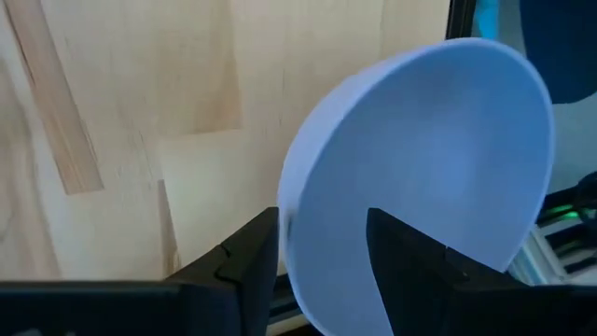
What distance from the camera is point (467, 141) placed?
16.1 cm

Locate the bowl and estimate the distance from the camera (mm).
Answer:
(438, 160), 167 mm

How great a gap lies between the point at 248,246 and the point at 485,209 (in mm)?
151

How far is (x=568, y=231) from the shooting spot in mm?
334

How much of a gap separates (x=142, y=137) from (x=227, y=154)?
0.042 m

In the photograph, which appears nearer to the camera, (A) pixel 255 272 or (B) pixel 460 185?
(A) pixel 255 272

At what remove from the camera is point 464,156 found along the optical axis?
165 mm

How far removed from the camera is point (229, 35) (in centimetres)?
14.8

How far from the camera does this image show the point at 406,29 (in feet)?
0.618

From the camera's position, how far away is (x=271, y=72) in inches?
6.40

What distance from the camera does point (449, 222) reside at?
0.568 feet

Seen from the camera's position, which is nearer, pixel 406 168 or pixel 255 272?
pixel 255 272

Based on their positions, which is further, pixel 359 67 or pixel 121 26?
pixel 359 67

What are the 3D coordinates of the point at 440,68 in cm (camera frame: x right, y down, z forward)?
(6.0, -4.4, 13.0)

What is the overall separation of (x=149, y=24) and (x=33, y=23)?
4.2cm

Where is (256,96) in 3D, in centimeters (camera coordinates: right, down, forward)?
(-2.4, -4.0, 16.3)

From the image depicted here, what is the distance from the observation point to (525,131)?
0.149 metres
